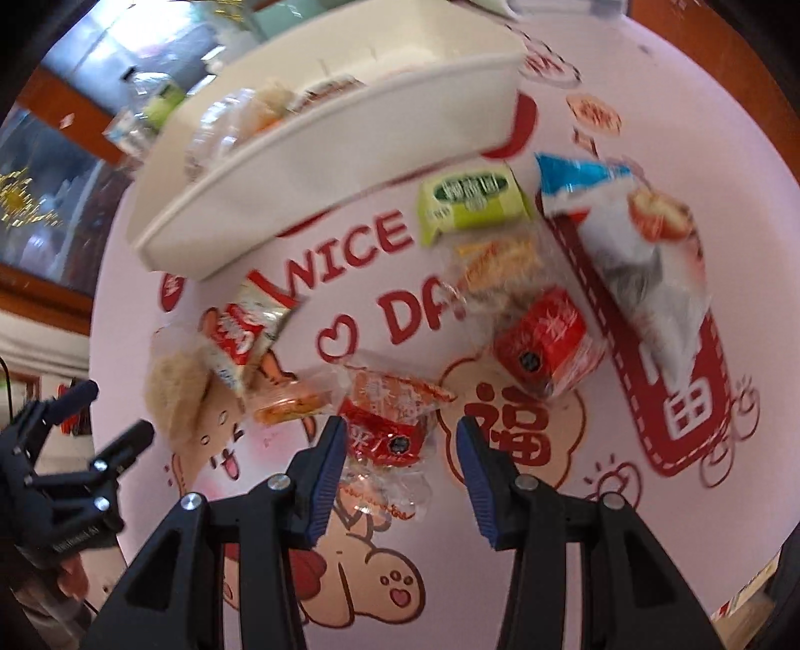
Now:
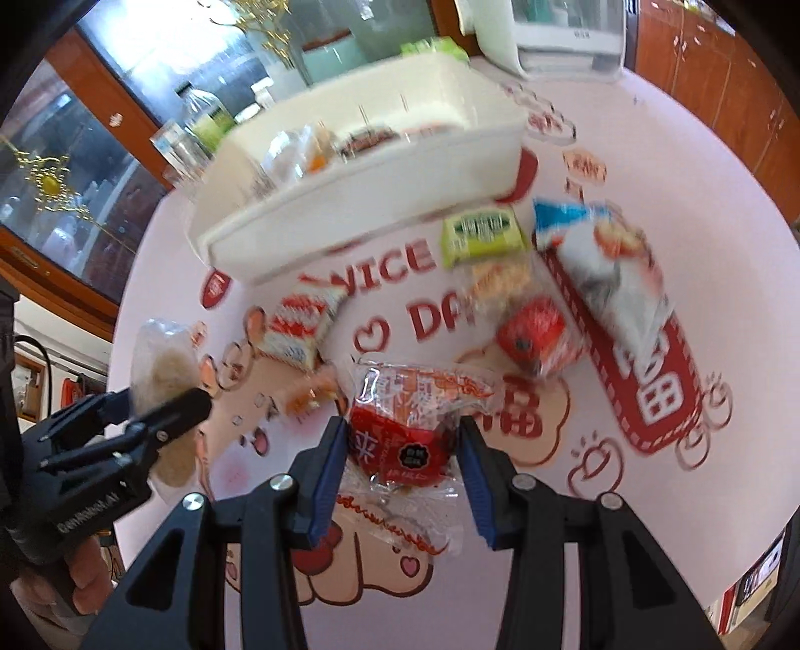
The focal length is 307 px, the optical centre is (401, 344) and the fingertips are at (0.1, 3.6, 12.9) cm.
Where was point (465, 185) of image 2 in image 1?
[445, 136]
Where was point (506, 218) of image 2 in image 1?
[502, 177]
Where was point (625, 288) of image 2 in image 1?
[666, 283]
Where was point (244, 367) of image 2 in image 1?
[201, 380]
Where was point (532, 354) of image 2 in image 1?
[543, 372]
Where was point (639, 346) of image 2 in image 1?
[679, 358]
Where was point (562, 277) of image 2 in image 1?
[577, 255]
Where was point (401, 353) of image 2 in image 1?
[372, 359]
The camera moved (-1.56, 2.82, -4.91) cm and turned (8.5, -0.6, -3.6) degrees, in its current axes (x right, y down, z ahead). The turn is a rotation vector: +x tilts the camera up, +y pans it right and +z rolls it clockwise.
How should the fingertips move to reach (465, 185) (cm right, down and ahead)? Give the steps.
Match in image 1: (445, 136)
Lens distortion: too large to triangulate
Depth ≈ 22.6 cm
Right of the camera ≈ 5.3 cm
Down from the camera ≈ -13.2 cm
Offset = (right, down, depth) - fingertips = (5.3, -13.2, 22.6) - (0.1, 3.6, 12.9) = (5.2, -16.8, 9.7) cm
Between the fingers? no
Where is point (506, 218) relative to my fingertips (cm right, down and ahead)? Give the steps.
Match in image 1: (502, 177)
Lens distortion: too large to triangulate
Depth ≈ 21.8 cm
Right of the camera ≈ 8.4 cm
Down from the camera ≈ -10.0 cm
Offset = (right, down, depth) - fingertips = (8.4, -10.0, 21.8) - (0.1, 3.6, 12.9) = (8.3, -13.6, 8.9) cm
Between the fingers? no
